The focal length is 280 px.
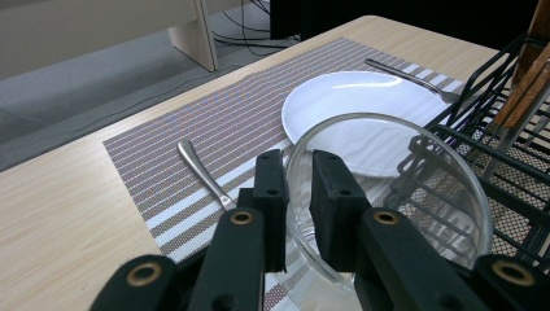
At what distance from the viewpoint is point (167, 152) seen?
33.4 centimetres

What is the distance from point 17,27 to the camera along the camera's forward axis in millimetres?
1110

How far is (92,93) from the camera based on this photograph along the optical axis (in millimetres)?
1676

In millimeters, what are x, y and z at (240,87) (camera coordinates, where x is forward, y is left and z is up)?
(425, 51, 104)

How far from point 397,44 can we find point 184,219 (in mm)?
467

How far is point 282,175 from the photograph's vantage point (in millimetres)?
92

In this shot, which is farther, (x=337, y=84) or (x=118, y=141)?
(x=337, y=84)

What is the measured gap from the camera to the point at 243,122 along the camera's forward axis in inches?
14.41

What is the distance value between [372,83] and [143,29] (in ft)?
4.572

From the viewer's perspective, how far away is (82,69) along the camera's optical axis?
190.9 centimetres

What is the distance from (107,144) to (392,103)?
1.217 feet

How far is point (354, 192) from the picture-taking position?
8.0 cm

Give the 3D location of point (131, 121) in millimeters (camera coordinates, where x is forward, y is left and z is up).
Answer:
(380, 194, 48)

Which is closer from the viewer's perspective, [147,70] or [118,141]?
[118,141]

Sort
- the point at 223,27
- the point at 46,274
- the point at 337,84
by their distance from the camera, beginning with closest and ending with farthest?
the point at 46,274 < the point at 337,84 < the point at 223,27

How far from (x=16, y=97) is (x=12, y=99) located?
20mm

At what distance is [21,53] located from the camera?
1.160m
